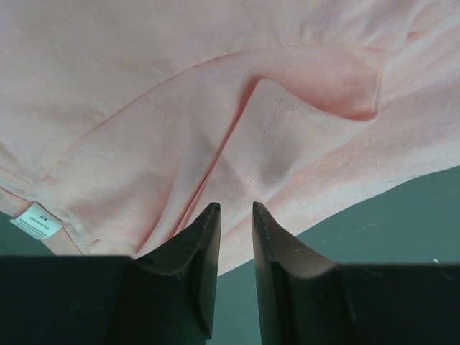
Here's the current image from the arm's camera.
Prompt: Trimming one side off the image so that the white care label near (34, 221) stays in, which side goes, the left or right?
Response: right

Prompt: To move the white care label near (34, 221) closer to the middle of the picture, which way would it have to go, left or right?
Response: right

